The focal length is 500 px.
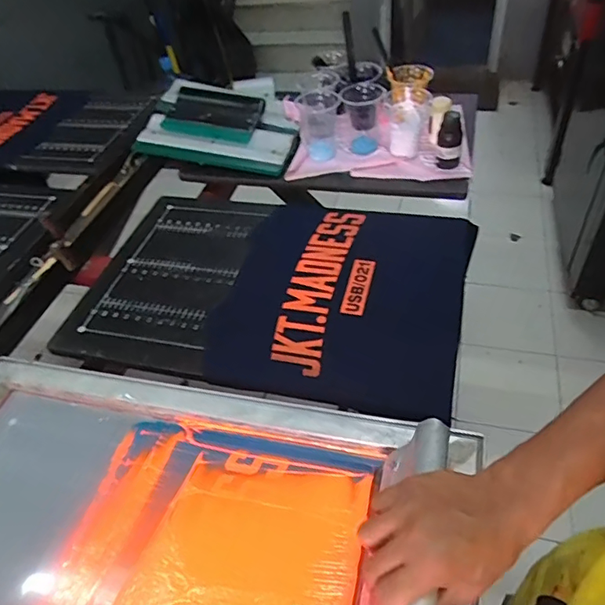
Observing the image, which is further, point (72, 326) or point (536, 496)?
point (72, 326)

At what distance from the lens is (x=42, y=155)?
1.152m

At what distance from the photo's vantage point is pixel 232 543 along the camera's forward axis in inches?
20.53

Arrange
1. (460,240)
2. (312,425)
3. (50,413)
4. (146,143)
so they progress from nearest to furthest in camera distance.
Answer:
(312,425) < (50,413) < (460,240) < (146,143)

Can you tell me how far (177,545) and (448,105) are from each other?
0.861m

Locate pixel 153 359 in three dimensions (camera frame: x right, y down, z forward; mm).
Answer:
(-212, 81, 718)

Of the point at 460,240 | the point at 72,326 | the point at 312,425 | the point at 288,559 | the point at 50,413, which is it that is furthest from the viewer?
the point at 460,240

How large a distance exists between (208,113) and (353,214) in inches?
15.65

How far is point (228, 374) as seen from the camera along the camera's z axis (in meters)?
0.689

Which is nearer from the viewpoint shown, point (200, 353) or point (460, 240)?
point (200, 353)

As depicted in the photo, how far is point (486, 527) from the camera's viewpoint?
0.355 meters

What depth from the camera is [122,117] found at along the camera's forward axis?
1267 millimetres

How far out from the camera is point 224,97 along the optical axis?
1.065 m

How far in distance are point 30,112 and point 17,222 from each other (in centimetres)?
49.1

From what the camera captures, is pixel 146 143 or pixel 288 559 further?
pixel 146 143

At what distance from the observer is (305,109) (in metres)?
1.038

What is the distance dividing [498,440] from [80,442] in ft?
3.707

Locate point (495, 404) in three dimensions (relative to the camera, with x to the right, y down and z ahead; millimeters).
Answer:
(560, 297, 1457)

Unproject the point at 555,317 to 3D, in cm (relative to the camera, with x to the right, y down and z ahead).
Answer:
(80.2, 4.8, 159.4)

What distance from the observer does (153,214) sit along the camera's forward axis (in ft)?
3.169

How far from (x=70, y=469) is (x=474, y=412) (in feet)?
3.730

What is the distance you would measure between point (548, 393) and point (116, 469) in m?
1.305

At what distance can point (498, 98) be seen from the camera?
2494 mm
